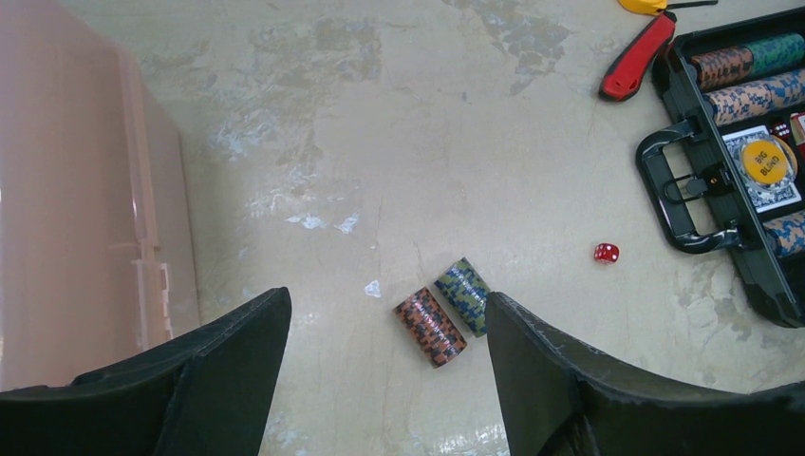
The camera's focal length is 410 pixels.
How far forward is the case handle located at (x=694, y=242), measured from the fingertips along where the gripper points?
[A] 10.3 cm
[B] 19.1 cm
[B] 19.1 cm
On which side, left or right, of the fingers is the black case located at (x=773, y=275)?
[A] left
[B] right
[B] right
From the jaws, how far left or right is the die located at (x=608, y=254)?
[A] 21.2 cm to the right
[B] 21.2 cm to the left
[A] 21.2 cm to the right
Checking alignment with the case handle located at (x=694, y=242): does the arm go left or right?
[A] right
[B] left
[A] right
Is the die located at (x=608, y=254) still farther away than 8 cm along the line the tool tip is pointing?
[A] Yes
[B] No
[A] Yes
